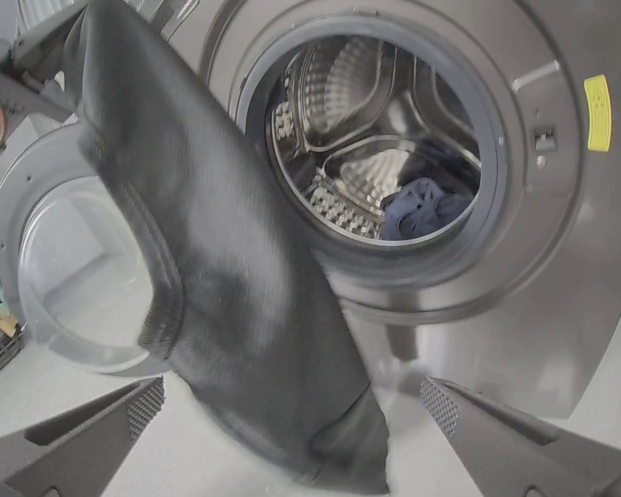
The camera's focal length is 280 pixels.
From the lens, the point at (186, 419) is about 62 centimeters away.
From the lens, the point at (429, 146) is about 50 centimeters away.
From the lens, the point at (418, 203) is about 45 centimeters away.
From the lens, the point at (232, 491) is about 43 centimeters away.
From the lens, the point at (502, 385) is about 35 centimeters away.
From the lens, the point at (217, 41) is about 27 centimeters away.
